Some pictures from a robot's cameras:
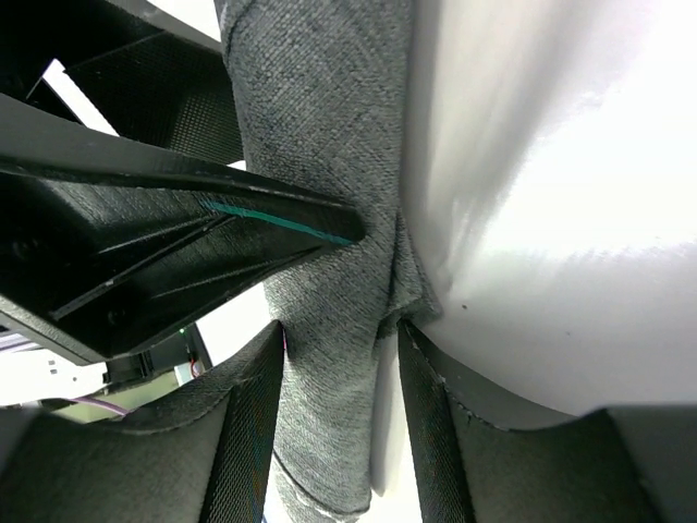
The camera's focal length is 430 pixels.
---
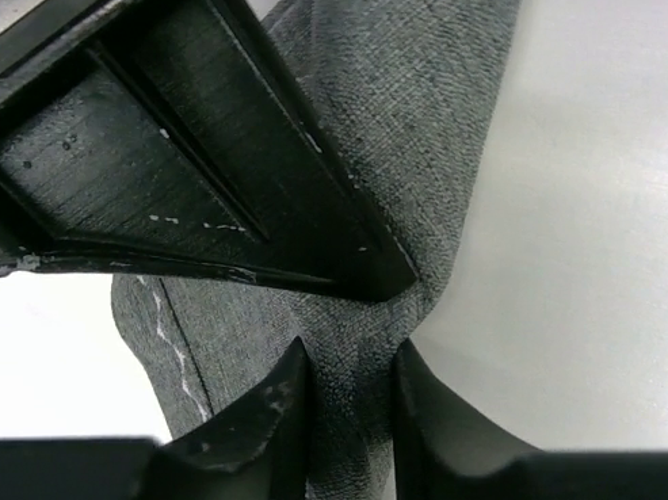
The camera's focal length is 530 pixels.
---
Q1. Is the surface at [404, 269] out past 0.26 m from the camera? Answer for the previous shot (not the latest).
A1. No

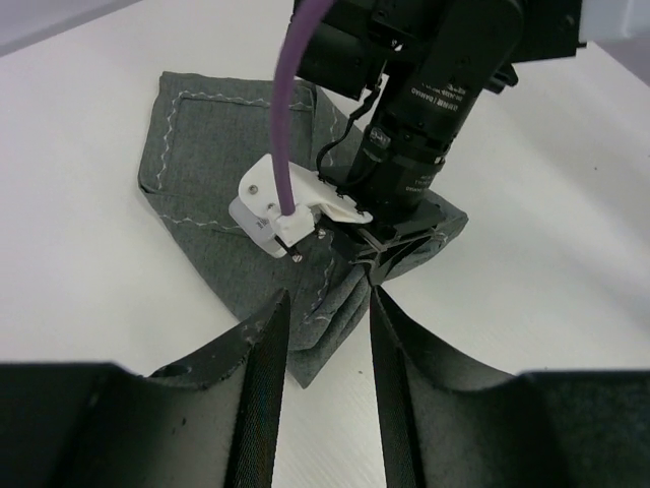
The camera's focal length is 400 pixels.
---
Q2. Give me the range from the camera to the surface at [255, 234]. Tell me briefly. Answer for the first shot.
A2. The camera is 0.113 m from the surface at [255, 234].

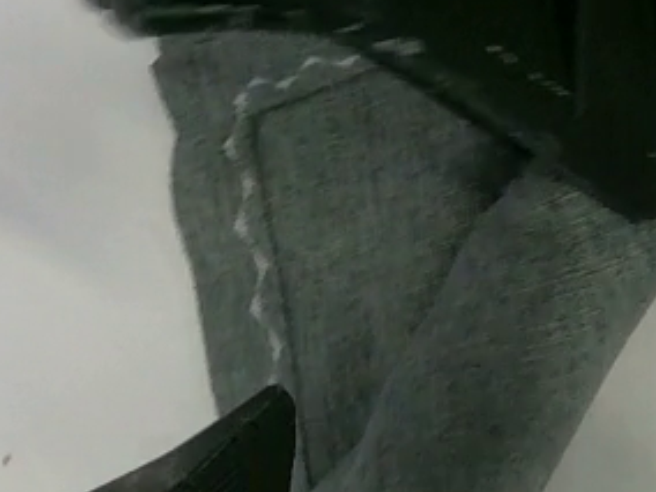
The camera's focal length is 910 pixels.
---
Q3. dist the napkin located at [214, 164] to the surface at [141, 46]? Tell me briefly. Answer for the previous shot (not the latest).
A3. They're about 0.183 m apart.

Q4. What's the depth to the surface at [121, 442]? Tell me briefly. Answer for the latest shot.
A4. It's roughly 0.257 m from the lens.

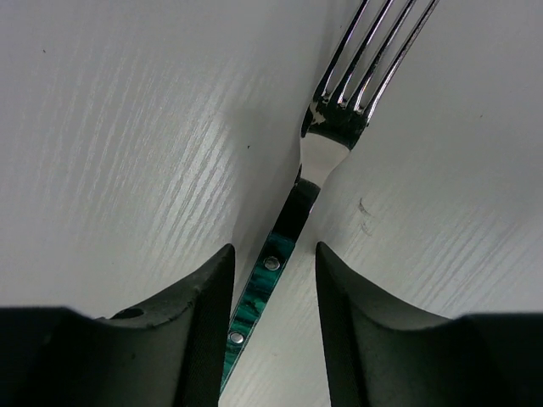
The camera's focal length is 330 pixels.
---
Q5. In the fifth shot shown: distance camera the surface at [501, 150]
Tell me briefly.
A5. Looks like 0.133 m.

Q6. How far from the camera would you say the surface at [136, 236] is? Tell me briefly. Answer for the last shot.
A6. About 0.154 m.

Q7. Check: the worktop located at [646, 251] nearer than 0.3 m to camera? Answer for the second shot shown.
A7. Yes

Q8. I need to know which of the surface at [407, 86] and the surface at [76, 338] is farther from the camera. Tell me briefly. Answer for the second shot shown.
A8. The surface at [76, 338], by depth.

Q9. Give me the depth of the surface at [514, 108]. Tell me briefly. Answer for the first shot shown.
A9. 0.086 m.

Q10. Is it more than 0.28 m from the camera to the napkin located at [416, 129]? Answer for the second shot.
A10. No

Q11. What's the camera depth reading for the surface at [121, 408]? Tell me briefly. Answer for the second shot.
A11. 0.221 m from the camera.

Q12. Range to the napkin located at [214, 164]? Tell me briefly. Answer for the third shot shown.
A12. 0.409 m or so.

